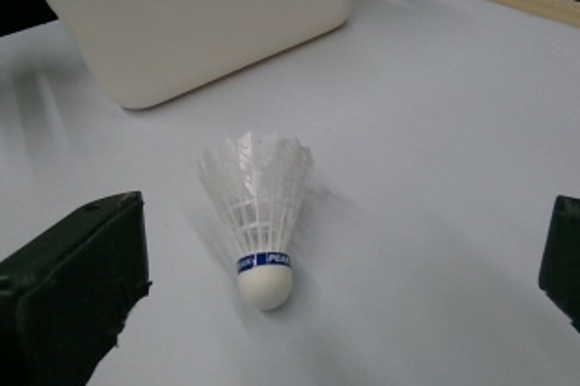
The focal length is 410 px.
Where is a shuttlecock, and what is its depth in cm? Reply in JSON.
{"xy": [259, 206], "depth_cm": 19.7}
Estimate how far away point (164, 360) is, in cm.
18.6
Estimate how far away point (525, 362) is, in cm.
16.5
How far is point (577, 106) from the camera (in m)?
0.27
